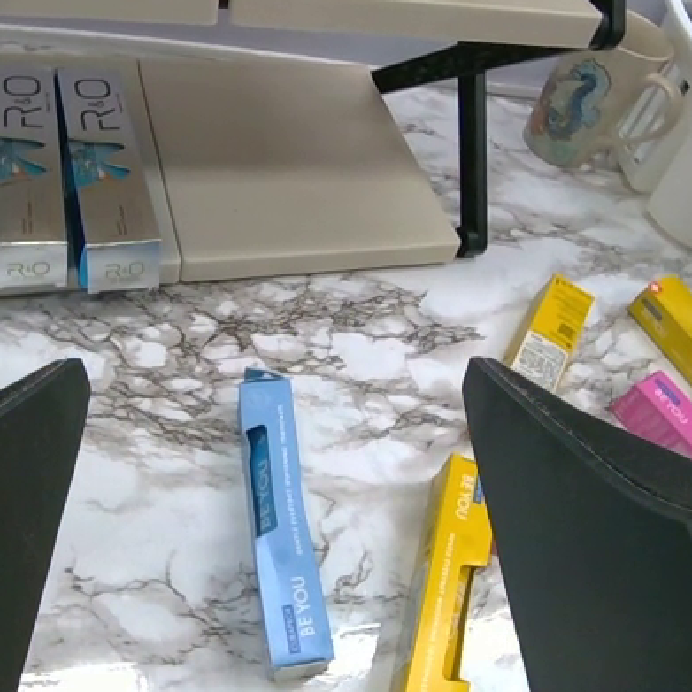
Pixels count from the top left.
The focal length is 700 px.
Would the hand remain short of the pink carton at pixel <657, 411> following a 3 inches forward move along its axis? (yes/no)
yes
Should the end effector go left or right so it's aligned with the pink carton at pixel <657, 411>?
right
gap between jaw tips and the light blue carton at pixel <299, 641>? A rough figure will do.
10 inches
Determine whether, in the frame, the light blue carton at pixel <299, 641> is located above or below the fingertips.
below
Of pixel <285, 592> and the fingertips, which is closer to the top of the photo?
the fingertips
